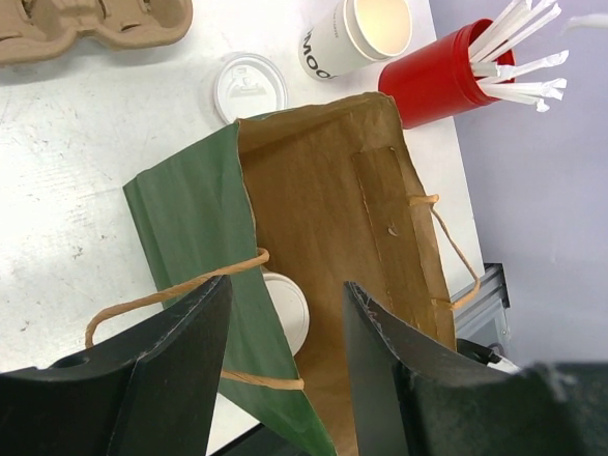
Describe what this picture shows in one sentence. A black gripper is over an open paper bag, green outside and brown inside, on a white table with lids, paper cups, a cardboard carrier and a red container of wrapped straws.
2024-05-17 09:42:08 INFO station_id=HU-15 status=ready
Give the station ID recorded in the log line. HU-15
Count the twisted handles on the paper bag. The bag has two twisted handles.
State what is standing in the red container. White paper-wrapped straws are in the red container.
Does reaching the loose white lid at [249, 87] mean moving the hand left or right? left
